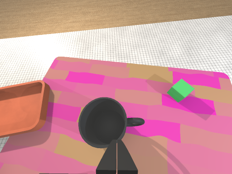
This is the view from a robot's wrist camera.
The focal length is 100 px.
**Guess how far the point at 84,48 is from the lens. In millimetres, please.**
~397 mm

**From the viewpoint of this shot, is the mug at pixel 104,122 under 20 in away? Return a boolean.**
true

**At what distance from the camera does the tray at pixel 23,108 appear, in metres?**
~0.298 m

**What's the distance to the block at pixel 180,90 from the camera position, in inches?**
~9.9 in

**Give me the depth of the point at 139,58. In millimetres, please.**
~354 mm

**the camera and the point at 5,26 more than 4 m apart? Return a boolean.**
false

